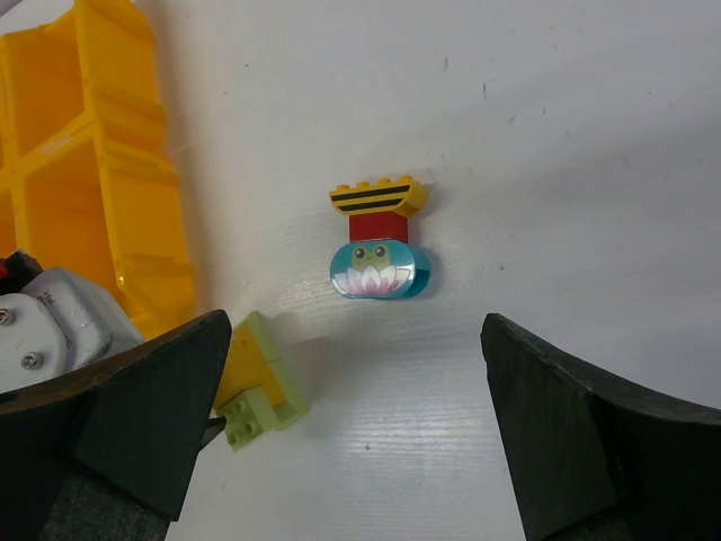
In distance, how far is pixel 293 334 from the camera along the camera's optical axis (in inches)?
14.02

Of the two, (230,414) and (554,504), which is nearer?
(554,504)

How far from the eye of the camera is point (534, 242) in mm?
283

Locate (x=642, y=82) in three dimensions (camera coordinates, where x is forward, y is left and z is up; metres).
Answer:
(0.262, -0.164, 0.111)

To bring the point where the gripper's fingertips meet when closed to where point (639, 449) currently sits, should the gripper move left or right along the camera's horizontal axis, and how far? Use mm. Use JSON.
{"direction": "right", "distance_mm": 44}

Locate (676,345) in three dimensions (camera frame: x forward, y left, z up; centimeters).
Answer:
(24.8, -17.4, -4.4)

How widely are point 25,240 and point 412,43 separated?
1.215 ft

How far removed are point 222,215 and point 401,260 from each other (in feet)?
0.627

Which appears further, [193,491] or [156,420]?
[193,491]

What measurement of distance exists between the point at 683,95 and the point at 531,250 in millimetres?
122

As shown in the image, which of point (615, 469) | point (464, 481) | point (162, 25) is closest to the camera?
point (615, 469)

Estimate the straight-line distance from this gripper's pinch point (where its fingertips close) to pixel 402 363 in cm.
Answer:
17.6

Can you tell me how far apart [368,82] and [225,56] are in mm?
155

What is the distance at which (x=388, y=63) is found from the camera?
0.334 metres

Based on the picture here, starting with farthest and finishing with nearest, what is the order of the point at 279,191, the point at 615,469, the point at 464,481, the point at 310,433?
the point at 279,191 > the point at 310,433 > the point at 464,481 > the point at 615,469

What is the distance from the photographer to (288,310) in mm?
360

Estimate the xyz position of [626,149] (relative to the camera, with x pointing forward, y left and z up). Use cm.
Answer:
(26.4, -15.5, 7.2)

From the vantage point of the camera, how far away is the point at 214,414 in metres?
0.306

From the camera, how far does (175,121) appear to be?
426 millimetres

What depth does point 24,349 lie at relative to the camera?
13.6 centimetres

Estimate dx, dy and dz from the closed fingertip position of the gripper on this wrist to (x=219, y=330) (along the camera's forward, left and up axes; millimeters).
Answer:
(-8, 43, -2)

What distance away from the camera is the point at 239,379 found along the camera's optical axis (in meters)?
0.304

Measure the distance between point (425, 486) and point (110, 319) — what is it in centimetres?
24.0

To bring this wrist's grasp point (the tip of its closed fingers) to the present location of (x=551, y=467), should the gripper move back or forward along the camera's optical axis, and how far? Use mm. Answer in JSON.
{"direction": "back", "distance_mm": 57}

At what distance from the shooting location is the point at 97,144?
35.3 centimetres

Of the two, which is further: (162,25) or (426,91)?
(162,25)

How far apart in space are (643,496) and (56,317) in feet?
0.534
